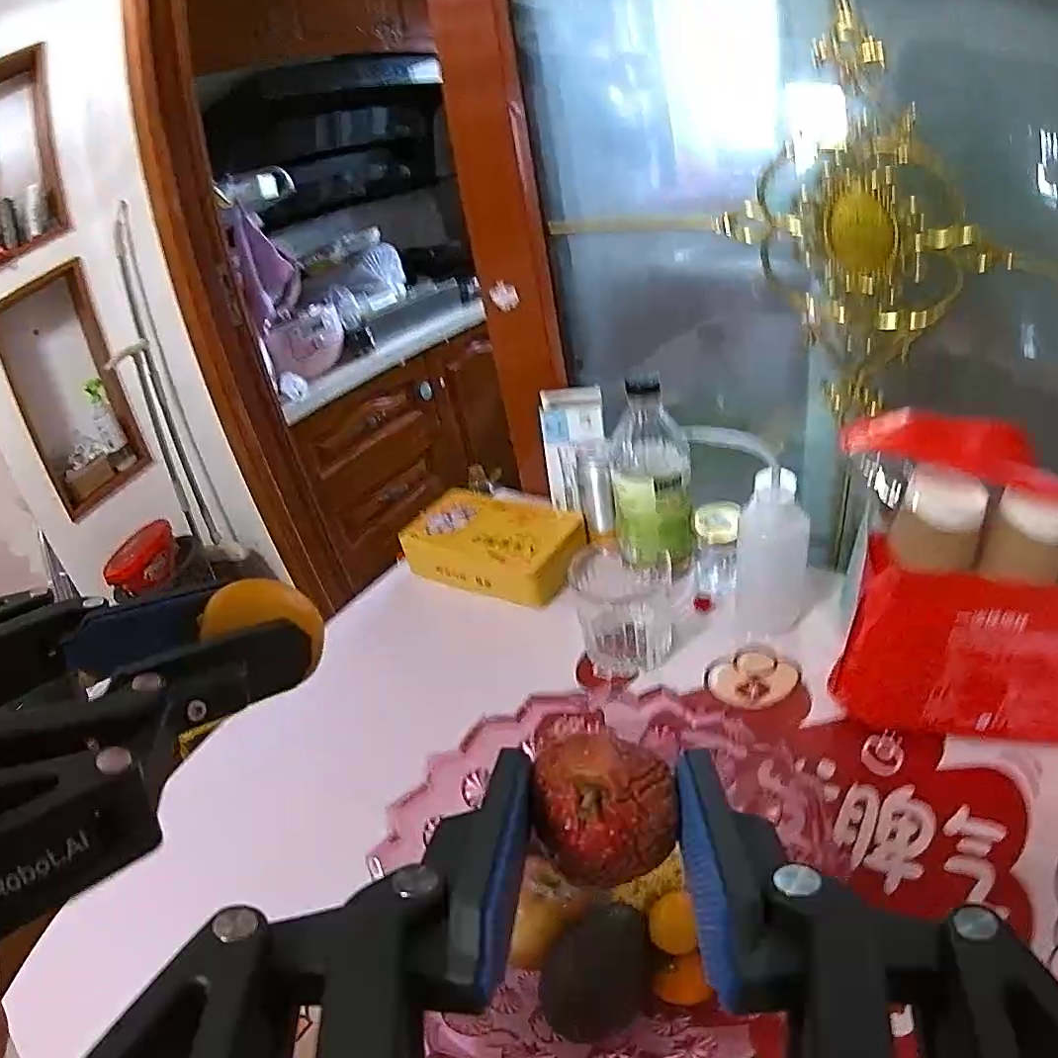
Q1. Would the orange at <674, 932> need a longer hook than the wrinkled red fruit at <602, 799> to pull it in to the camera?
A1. Yes

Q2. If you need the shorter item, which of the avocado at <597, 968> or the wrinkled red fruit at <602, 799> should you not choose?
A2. The avocado

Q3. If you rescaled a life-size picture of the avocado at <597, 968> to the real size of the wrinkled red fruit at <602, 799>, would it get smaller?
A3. Yes

